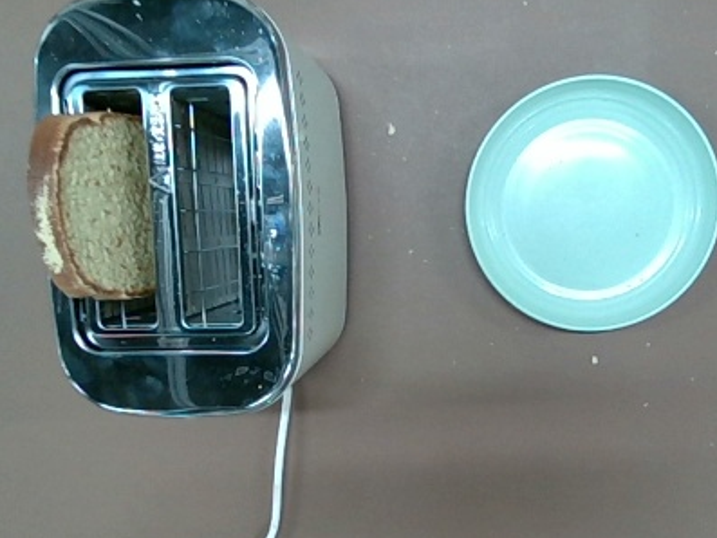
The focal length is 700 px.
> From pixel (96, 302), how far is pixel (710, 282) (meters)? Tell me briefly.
Taking depth into account, pixel (96, 302) and pixel (710, 282) are 0.458 meters apart.
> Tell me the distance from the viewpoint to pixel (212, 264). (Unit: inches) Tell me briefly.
Measured from the camera, pixel (212, 264) is 17.7 inches away.
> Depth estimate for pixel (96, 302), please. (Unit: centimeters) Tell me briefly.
In camera coordinates, pixel (96, 302) has a depth of 42.6 centimeters.
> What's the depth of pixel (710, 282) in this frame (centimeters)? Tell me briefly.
The distance from the camera to pixel (710, 282) is 54.7 centimeters.
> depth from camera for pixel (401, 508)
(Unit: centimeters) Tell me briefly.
Pixel (401, 508) is at a depth of 60.0 centimeters.
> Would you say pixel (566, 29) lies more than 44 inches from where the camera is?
No.
